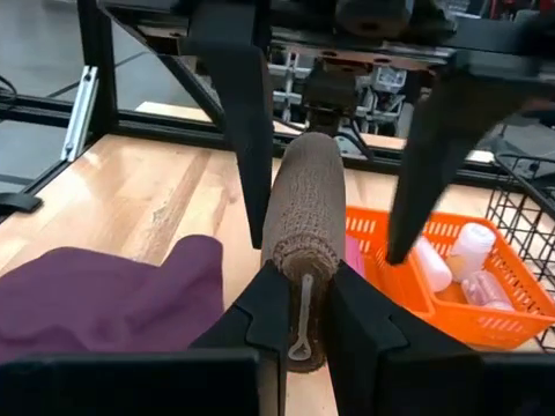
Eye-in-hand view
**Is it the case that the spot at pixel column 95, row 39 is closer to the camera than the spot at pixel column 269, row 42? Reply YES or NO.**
NO

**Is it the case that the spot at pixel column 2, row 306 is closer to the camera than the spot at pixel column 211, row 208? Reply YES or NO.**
YES

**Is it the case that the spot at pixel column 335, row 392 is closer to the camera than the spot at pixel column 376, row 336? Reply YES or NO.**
NO

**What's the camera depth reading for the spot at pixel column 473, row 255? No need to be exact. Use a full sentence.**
The depth of the spot at pixel column 473, row 255 is 15 in.

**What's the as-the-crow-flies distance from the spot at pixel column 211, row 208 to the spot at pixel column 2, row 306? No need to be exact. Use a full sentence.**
The distance from the spot at pixel column 211, row 208 to the spot at pixel column 2, row 306 is 10 in.

